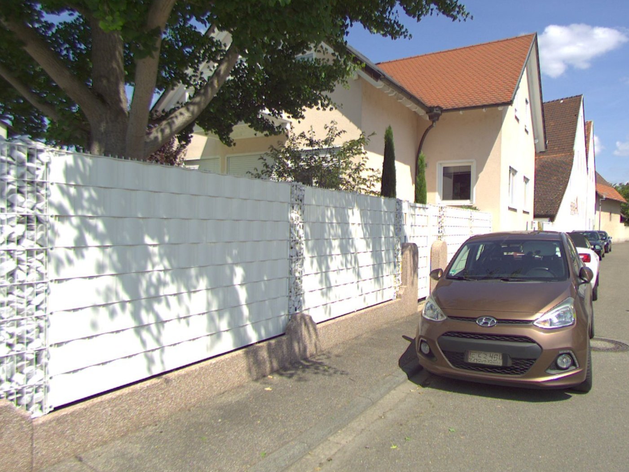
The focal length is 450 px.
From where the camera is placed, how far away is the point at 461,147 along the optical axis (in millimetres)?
14133

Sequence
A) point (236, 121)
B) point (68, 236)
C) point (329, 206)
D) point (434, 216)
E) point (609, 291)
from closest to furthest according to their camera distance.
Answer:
1. point (68, 236)
2. point (329, 206)
3. point (236, 121)
4. point (434, 216)
5. point (609, 291)

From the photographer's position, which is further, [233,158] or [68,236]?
[233,158]

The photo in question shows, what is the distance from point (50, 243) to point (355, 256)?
405cm

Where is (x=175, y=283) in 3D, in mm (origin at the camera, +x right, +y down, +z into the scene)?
(-1137, 375, 3740)

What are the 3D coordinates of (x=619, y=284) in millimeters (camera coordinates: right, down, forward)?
(8054, 1248, 11342)

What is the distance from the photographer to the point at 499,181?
44.3 ft

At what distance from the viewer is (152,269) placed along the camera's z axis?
3.60 meters

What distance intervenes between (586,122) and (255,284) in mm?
35716

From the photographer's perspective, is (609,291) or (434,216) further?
(609,291)

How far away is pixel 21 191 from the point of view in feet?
9.17

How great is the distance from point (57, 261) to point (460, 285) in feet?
11.9

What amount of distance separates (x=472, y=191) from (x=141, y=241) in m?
12.4

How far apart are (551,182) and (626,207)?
134ft

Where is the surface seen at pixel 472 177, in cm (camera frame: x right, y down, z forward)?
(511, -180, 1402)

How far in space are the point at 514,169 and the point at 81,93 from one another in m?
14.6

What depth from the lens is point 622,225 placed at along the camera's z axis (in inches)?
1995

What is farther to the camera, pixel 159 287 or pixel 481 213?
pixel 481 213

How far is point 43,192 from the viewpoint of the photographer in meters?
2.85

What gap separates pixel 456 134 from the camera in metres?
14.2

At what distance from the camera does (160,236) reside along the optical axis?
3.66m

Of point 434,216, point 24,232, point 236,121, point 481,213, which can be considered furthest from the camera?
point 481,213

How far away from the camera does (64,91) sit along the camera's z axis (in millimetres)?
4409
